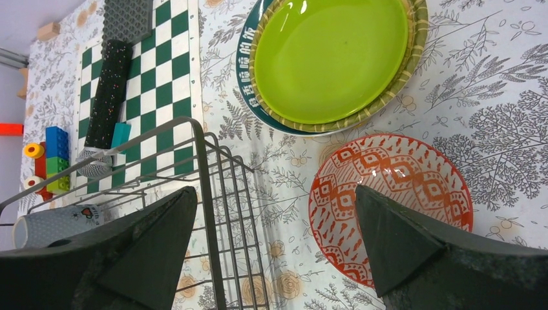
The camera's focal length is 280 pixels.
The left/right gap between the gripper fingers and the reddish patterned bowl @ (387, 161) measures 3.9 inches to the right.
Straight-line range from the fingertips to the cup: 14.8 inches.
